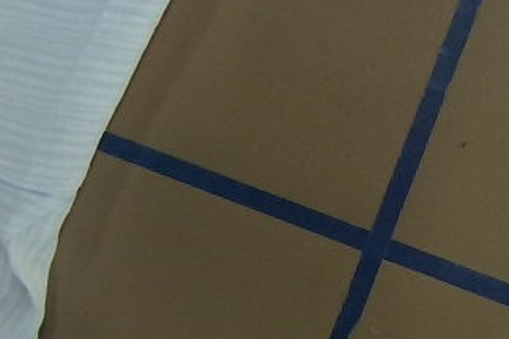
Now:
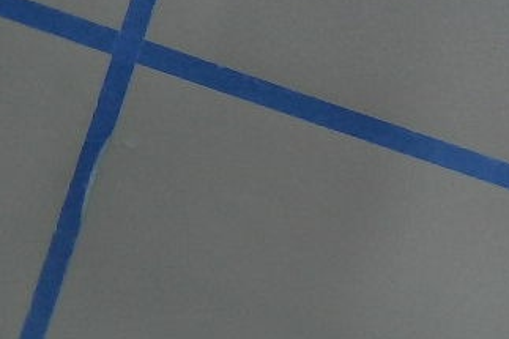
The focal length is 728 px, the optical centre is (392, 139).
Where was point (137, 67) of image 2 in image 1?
[384, 262]
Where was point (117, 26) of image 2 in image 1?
[368, 226]
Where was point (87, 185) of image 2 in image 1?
out of view
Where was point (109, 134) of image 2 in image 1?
[356, 321]
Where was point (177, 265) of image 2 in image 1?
out of view
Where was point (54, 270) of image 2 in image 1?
out of view
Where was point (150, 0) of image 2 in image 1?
[398, 205]
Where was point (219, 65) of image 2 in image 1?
[455, 264]
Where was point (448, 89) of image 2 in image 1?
out of view
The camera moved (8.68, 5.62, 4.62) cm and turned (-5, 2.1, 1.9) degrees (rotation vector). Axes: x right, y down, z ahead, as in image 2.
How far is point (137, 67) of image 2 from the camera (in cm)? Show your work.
Same point in image 1: (384, 262)
Lens distortion: small
With the camera's turn undone = (384, 262) rotated by (5, -2.1, -1.9) degrees = (361, 198)
Shift in x = 361 - 137 = 224 px
Pixels from centre = 361 - 392 = -31 px
Depth = (focal length × move right - pixels from centre × move ahead) / shift = (728 × 8.68 - (-31) × 4.62) / 224 = (6319.04 - (-143.22)) / 224 = 6462.26 / 224 = 28.8 cm
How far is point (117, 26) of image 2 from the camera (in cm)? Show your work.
Same point in image 1: (368, 226)
Lens distortion: small
With the camera's turn undone = (368, 226) rotated by (5, -2.1, -1.9) degrees = (343, 163)
Shift in x = 343 - 117 = 226 px
Pixels from centre = 343 - 392 = -49 px
Depth = (focal length × move right - pixels from centre × move ahead) / shift = (728 × 8.68 - (-49) × 4.62) / 226 = (6319.04 - (-226.38)) / 226 = 6545.42 / 226 = 29.0 cm
